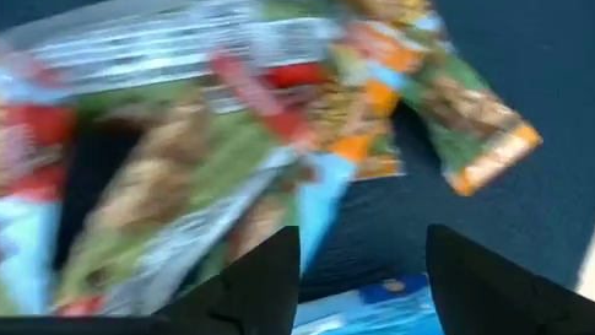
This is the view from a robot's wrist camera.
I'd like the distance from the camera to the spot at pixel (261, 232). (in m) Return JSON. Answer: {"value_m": 0.141}
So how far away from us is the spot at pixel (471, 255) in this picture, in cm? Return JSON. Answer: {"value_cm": 8.1}
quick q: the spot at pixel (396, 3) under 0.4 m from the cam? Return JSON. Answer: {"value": true}
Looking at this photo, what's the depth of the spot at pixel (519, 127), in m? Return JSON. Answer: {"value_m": 0.184}
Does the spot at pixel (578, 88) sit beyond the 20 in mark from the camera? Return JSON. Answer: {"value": false}
